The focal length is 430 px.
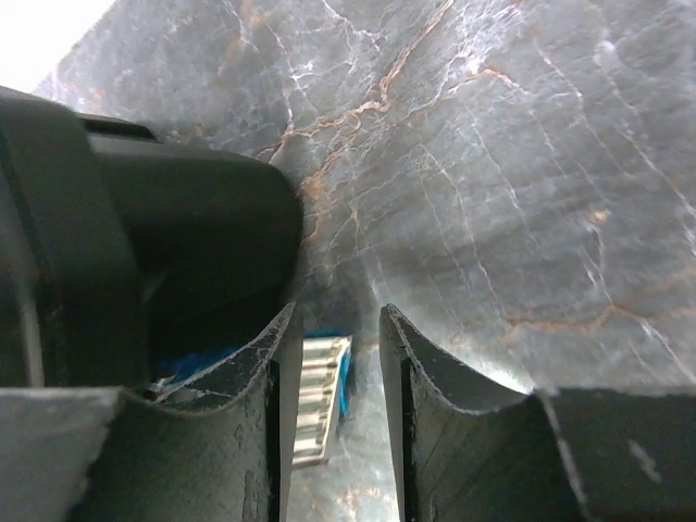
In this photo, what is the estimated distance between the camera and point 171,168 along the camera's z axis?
0.456 ft

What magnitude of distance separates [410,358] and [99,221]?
0.081 meters

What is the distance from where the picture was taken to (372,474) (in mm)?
187

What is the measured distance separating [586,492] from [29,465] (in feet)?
0.132

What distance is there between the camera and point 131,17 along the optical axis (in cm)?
24.7

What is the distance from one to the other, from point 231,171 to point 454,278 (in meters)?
0.092

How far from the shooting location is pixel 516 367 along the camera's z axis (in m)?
0.139

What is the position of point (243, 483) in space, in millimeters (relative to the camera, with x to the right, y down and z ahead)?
(-15, 33, 64)

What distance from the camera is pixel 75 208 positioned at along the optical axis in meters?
0.101

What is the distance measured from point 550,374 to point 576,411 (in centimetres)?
11.1

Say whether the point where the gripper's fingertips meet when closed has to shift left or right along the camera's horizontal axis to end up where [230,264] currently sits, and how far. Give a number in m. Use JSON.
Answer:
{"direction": "left", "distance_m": 0.040}

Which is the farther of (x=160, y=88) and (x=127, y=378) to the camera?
(x=160, y=88)

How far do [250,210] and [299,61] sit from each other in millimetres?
67

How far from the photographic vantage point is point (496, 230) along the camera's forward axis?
0.444 ft

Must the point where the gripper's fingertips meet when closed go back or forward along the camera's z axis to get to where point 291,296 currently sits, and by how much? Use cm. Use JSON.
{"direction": "forward", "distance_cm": 5.1}

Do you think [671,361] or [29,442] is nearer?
[29,442]

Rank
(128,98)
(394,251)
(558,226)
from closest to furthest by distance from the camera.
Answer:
1. (558,226)
2. (394,251)
3. (128,98)

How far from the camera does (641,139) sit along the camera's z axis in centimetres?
10.8

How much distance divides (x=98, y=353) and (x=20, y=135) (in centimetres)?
5.4

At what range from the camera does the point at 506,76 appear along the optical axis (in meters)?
0.126

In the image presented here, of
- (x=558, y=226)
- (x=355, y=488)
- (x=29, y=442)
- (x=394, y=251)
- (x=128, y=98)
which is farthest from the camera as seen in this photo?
(x=128, y=98)

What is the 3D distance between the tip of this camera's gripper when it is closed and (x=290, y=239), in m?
0.049

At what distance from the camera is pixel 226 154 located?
0.180 metres

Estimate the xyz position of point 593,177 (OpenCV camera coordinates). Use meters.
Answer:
(0.068, -0.023, 0.116)

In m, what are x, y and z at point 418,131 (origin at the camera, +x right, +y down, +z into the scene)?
(0.025, -0.045, 0.146)

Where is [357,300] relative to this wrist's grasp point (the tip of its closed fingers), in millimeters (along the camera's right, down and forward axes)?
(7, -2, 27)

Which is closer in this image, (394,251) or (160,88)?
(394,251)
